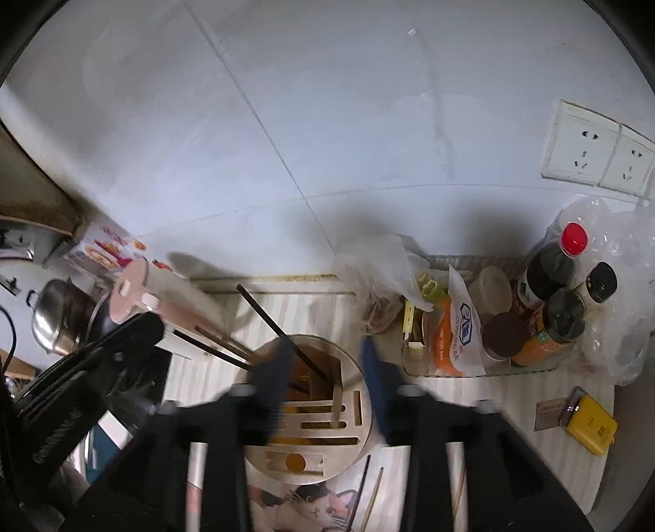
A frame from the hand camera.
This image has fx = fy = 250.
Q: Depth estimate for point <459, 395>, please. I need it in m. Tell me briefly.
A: Depth: 0.321 m.
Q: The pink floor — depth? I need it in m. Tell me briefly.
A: This image doesn't seem to have a pink floor in it.
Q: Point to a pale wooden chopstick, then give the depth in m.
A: <337, 403>, 0.192 m
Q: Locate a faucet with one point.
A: No faucet in view, so I can't say.
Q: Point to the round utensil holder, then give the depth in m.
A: <311, 413>, 0.194 m
